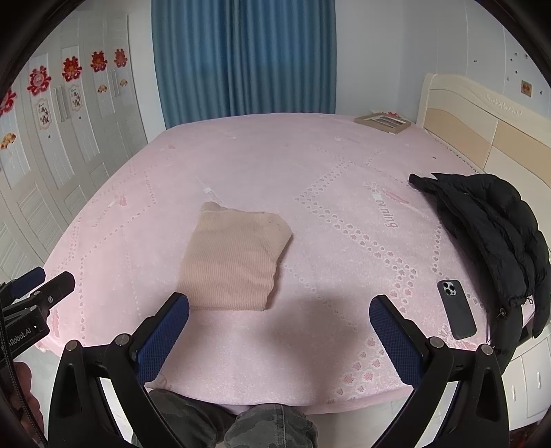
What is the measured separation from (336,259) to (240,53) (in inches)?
83.03

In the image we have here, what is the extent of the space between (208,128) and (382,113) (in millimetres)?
1525

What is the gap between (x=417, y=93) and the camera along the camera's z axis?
1.379 meters

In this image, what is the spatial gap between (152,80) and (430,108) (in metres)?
2.796

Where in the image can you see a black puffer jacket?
[489, 227]

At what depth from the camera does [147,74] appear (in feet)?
5.016

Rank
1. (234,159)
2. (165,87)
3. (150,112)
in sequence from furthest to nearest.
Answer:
(150,112) > (165,87) > (234,159)

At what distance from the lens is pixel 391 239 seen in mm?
482

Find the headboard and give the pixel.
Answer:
(482, 131)

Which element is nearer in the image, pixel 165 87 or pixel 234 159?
pixel 234 159

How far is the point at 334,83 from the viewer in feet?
5.527

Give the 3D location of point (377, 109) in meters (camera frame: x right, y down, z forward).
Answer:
(1.094, -1.403, 1.897)

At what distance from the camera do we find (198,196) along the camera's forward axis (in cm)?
63.6

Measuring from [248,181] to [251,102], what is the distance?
163.0 cm

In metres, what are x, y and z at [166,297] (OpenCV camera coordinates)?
(-0.232, 0.130, 0.377)

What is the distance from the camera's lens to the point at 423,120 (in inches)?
51.33

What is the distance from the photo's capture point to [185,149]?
98.3 cm

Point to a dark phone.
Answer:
(456,308)

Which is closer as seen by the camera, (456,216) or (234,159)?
(456,216)

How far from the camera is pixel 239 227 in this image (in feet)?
1.494
